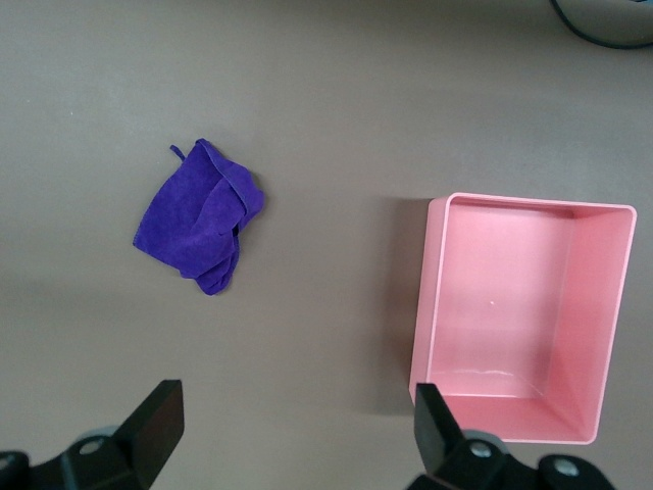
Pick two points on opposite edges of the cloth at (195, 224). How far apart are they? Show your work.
True size ≈ 15.8 cm
Edge pixels: (177, 267), (225, 158)
Size in pixels = √((225 - 177)² + (267 - 158)²) = 119 px
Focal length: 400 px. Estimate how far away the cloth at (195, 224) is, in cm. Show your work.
Distance = focal length × true size / size in pixels = 400 × 15.8 / 119 = 53.1 cm
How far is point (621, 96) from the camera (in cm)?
55.8
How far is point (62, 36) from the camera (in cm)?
50.9
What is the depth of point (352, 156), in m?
0.551
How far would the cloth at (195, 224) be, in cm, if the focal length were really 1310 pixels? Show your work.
Distance = focal length × true size / size in pixels = 1310 × 15.8 / 119 = 173.9 cm
